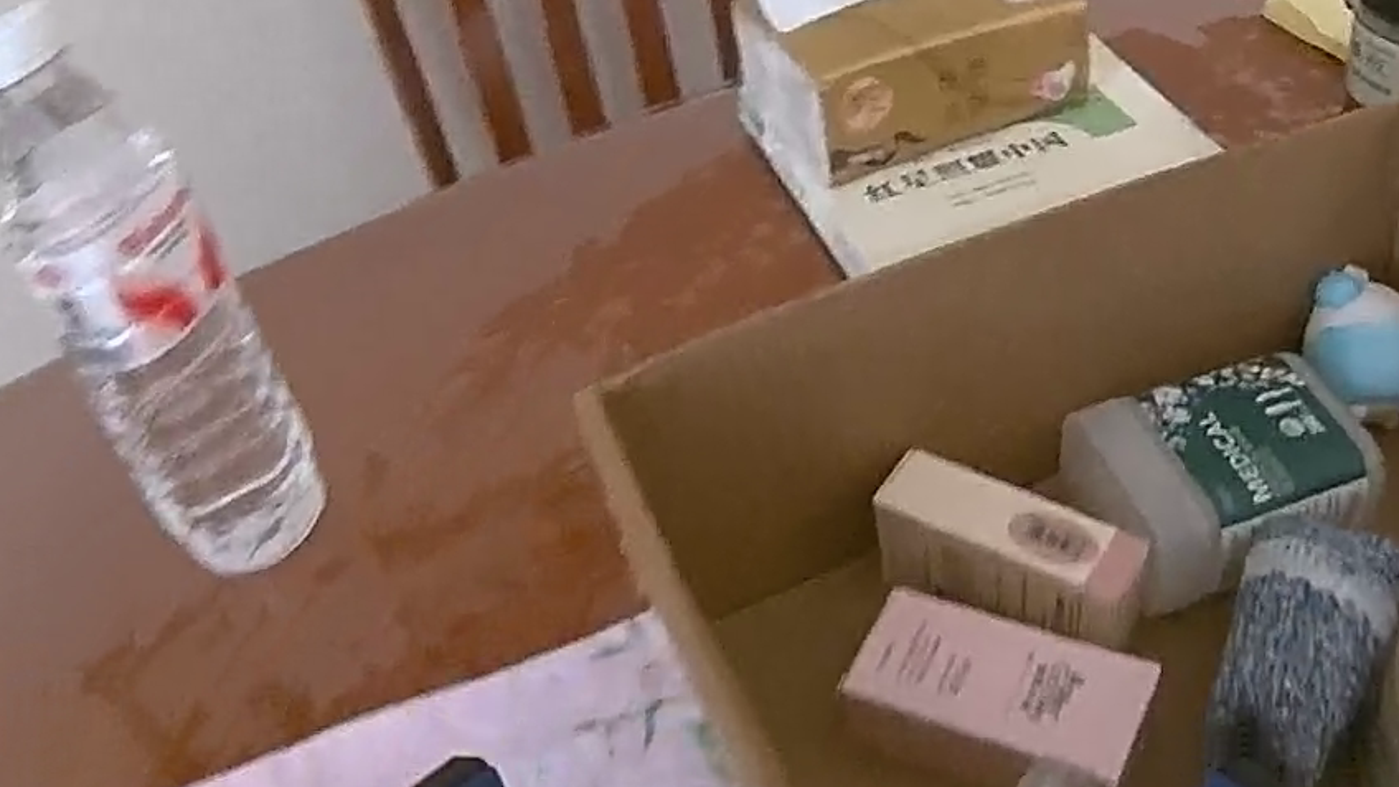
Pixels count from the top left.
Is the book closest to the right or left edge of the photo?
=> right
Which side of the book do I nudge, left or right, so it ends up farther from the middle of the image?
=> left
